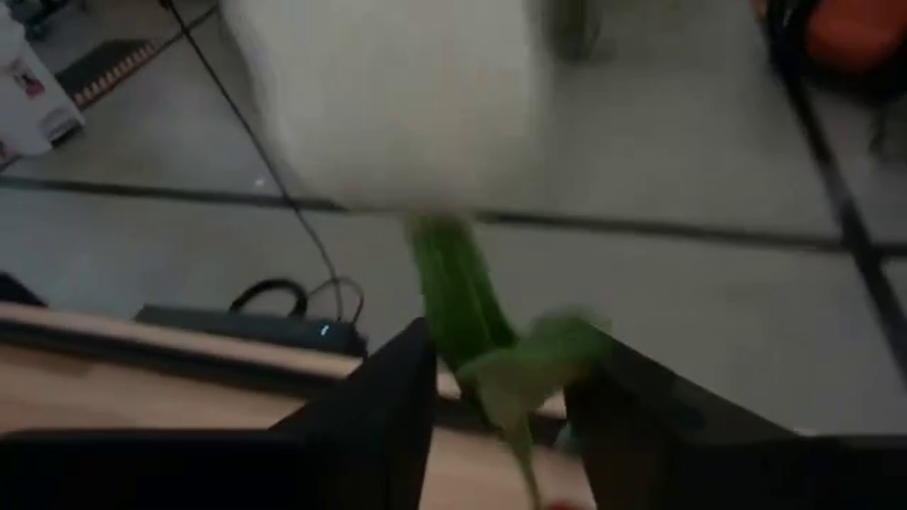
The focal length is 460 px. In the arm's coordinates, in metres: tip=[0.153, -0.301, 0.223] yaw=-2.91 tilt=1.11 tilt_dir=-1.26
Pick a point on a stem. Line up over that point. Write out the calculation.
Stem: at (461, 306)
Going straight down, the gripper lands at: (501, 336)
Gap right in the image ~ -0.007 m
Gap up in the image ~ -0.011 m (measured parallel to the ground, though from here the point appears above the landing spot)
Image right, in the arm's axes = (cos(yaw), sin(yaw)) = (cos(-2.91), sin(-2.91)) = (-0.973, -0.230)
Image up, in the arm's axes = (-sin(yaw), cos(yaw)) = (0.230, -0.973)
Move = gap right * image right + gap up * image up = -0.007 * (-0.973, -0.230) + (-0.011) * (0.230, -0.973) = (0.004, 0.012) m
Target = tip + move = (0.153, -0.301) + (0.004, 0.012) = (0.157, -0.289) m
Length of the move = sqrt(0.004**2 + 0.012**2) = 0.013 m
Lined up before the move (within 0.02 m)? 0.013 < 0.02, so yes
